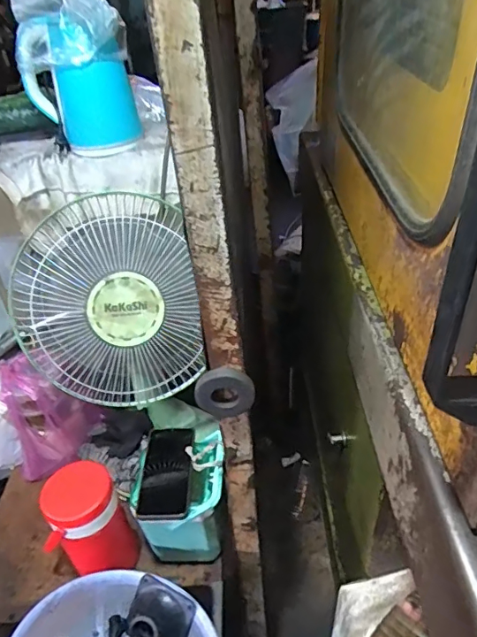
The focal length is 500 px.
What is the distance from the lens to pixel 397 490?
576 millimetres

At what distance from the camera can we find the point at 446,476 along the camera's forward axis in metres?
0.478

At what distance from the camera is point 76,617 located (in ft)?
2.268

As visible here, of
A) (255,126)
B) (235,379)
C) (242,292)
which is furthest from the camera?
(242,292)

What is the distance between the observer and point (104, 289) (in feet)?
2.411

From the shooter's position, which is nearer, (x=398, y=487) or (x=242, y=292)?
(x=398, y=487)

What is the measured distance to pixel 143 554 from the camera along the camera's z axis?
843mm

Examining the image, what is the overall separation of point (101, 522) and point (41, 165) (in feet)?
2.342

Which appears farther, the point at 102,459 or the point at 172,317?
the point at 102,459

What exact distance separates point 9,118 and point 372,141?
85.8cm

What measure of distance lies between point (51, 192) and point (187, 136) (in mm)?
726

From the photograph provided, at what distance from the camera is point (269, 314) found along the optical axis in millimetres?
1316

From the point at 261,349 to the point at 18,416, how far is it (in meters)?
0.652

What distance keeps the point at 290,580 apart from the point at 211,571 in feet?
1.668

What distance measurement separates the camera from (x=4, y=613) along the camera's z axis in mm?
814

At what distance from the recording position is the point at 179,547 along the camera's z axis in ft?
2.589

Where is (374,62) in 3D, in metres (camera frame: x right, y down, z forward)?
(0.185, -0.347, 0.674)

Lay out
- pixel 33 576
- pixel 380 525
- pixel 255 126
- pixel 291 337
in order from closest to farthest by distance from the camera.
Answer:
pixel 380 525 → pixel 33 576 → pixel 255 126 → pixel 291 337

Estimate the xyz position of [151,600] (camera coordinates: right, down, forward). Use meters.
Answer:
(-0.123, 0.399, 0.703)

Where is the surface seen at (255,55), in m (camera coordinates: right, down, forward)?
(0.033, -0.498, 0.941)

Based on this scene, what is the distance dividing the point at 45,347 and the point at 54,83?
58.5 centimetres

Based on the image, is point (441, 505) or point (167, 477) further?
point (167, 477)

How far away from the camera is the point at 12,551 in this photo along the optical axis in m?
0.901
